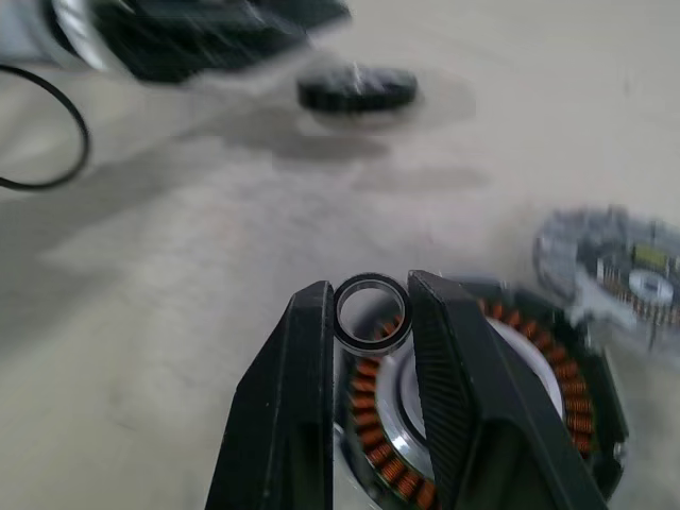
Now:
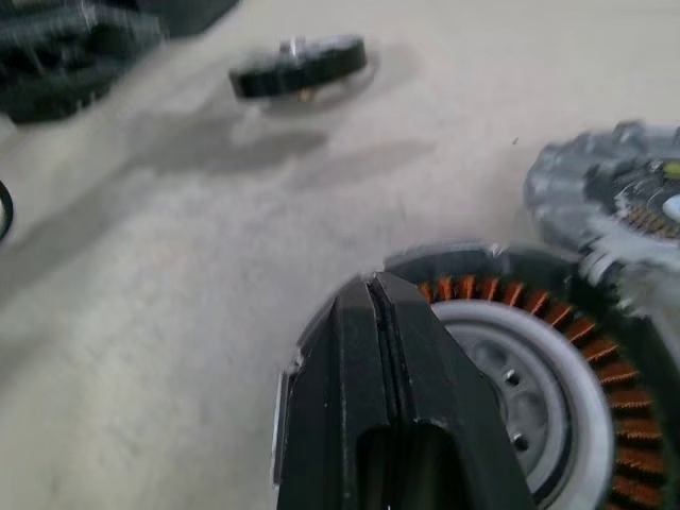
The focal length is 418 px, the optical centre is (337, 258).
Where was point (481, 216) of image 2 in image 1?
[492, 254]
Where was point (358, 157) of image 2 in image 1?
[397, 181]
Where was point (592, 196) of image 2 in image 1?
[581, 258]
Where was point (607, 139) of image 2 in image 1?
[599, 217]
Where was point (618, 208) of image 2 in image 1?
[598, 271]
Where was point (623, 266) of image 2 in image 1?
[593, 318]
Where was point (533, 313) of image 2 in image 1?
[527, 337]
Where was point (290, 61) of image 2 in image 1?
[354, 86]
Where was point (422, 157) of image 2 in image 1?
[451, 194]
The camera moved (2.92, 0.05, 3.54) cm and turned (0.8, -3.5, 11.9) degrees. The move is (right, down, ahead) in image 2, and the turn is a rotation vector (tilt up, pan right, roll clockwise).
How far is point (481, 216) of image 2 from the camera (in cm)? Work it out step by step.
Match in image 1: (492, 254)
Lens distortion: small
Without the rotation = (492, 254) rotated by (-0.8, 3.5, -11.9) degrees = (518, 224)
Disparity in x = 518 - 481 = 37 px
Pixels from centre = 518 - 337 = 181 px
Depth = (focal length * move right - pixels from centre * move ahead) / disparity = (418 * 2.92 - 181 * 3.54) / 37 = (1220.56 - 640.74) / 37 = 579.82 / 37 = 15.7 cm
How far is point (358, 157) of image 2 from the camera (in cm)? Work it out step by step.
Match in image 1: (397, 181)
Lens distortion: small
Without the rotation = (397, 181) rotated by (-0.8, 3.5, -11.9) degrees = (406, 173)
Disparity in x = 406 - 358 = 48 px
Pixels from centre = 406 - 337 = 69 px
Depth = (focal length * move right - pixels from centre * move ahead) / disparity = (418 * 2.92 - 69 * 3.54) / 48 = (1220.56 - 244.26) / 48 = 976.3 / 48 = 20.3 cm
